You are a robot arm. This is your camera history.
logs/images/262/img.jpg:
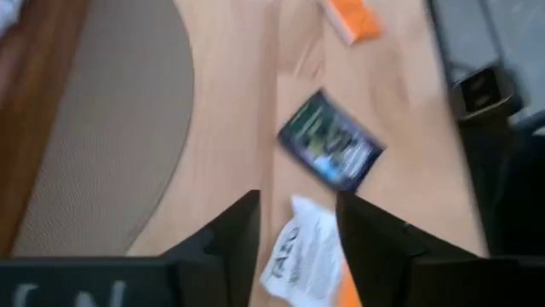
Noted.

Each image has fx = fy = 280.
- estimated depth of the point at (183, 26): 8.4 inches
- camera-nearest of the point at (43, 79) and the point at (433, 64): The point at (43, 79)
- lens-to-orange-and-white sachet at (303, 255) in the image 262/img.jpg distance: 7.0 inches
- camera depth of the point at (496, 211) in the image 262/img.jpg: 10.1 inches
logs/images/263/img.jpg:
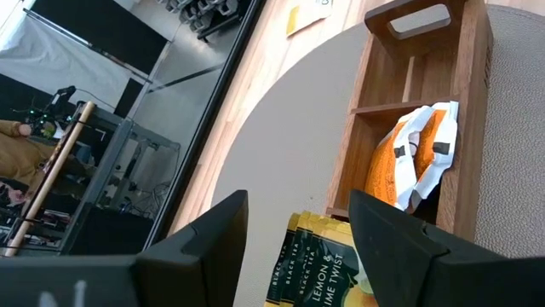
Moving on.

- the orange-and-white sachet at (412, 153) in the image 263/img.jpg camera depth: 6.0 inches
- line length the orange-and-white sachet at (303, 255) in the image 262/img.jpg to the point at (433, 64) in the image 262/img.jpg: 10.4 inches
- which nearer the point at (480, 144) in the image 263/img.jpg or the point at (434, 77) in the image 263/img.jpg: The point at (480, 144) in the image 263/img.jpg
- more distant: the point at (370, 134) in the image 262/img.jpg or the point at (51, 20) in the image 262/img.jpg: The point at (370, 134) in the image 262/img.jpg
